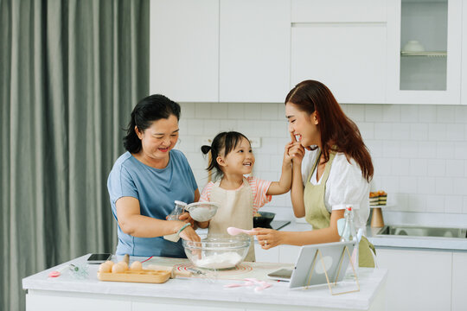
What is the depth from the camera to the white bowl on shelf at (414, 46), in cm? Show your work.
Opposite edges: (402, 49), (424, 49)
True span across the line of sight: about 13.6 cm
Span in pixels = 424 - 402 = 22 px
Focal length: about 570 px
Distance from the camera = focal length * true span / span in pixels = 570 * 13.6 / 22 = 352.4 cm
